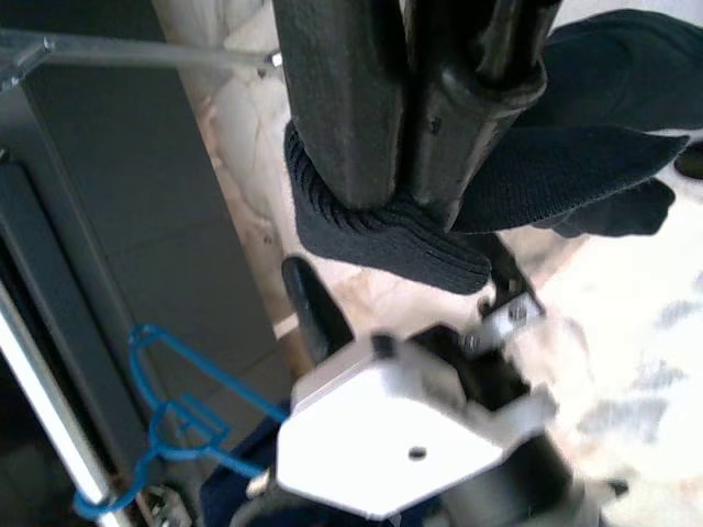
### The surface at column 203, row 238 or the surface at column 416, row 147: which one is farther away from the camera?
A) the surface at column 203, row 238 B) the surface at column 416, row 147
A

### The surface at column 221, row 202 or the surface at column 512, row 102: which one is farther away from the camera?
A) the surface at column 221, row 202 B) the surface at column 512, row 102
A

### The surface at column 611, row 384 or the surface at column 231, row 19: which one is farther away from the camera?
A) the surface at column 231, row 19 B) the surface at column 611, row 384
A

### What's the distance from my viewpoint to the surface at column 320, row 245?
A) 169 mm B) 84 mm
B

